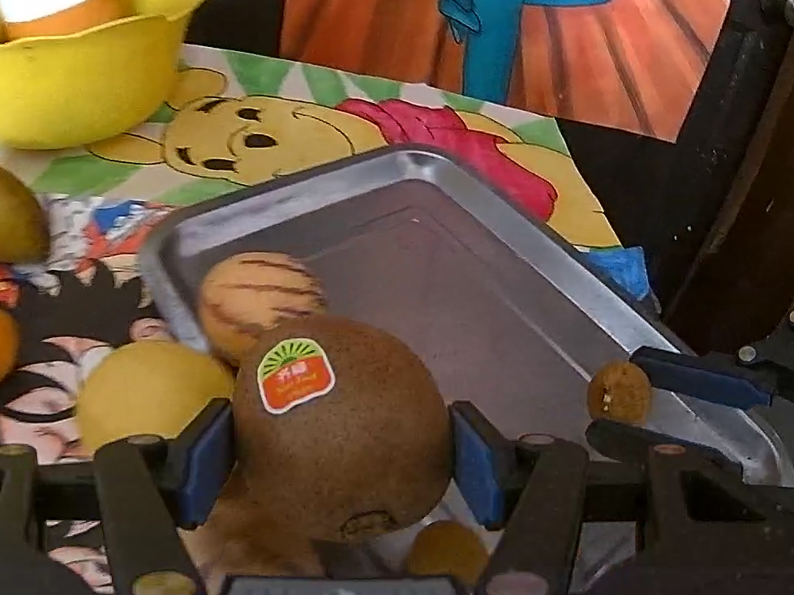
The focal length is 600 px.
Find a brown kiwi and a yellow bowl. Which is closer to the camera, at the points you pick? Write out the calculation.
Brown kiwi: pixel (336, 426), depth ≈ 12.7 cm
Yellow bowl: pixel (53, 86), depth ≈ 31.3 cm
Comparison: 12.7 < 31.3
Closer: brown kiwi
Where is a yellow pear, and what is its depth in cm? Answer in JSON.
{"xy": [150, 390], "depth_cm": 17.9}
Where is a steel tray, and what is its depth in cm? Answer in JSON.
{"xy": [458, 256], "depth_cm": 32.0}
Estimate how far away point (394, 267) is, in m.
0.309
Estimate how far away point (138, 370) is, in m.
0.183
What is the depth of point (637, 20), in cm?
68.5
